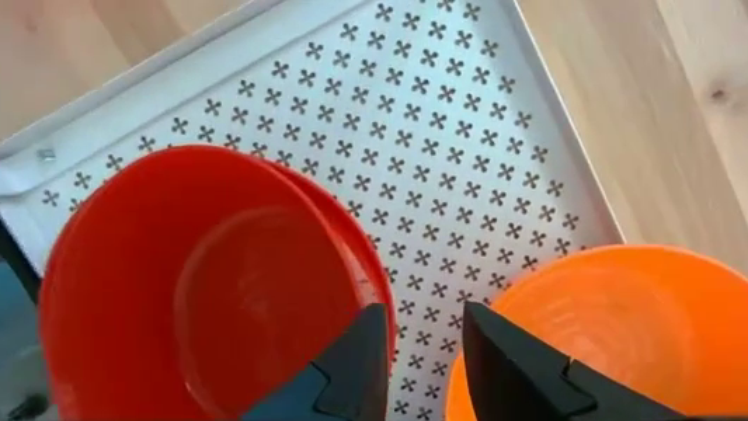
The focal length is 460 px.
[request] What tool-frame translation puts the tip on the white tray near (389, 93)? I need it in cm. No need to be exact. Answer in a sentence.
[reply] My fingers reach the white tray once I move 1 cm to the left, 5 cm up and 10 cm forward.
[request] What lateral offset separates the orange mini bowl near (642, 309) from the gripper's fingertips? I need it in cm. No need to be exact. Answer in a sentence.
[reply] The off-center distance of the orange mini bowl near (642, 309) from the gripper centerline is 9 cm to the right.
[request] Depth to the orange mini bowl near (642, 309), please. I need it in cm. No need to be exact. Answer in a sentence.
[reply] The range from the camera to the orange mini bowl near (642, 309) is 19 cm.
